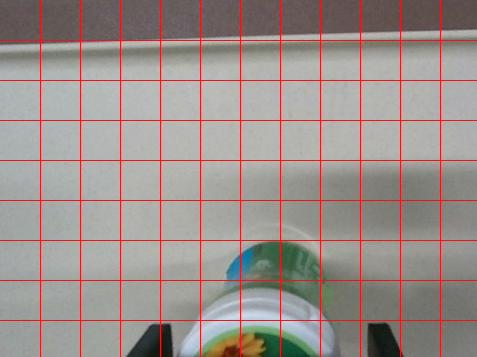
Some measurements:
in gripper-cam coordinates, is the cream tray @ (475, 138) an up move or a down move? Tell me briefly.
Up, toward the cream tray @ (475, 138).

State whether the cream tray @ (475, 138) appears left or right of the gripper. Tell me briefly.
Right for the cream tray @ (475, 138).

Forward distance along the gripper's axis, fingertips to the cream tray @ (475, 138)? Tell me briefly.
That'd be 6.1 centimeters.

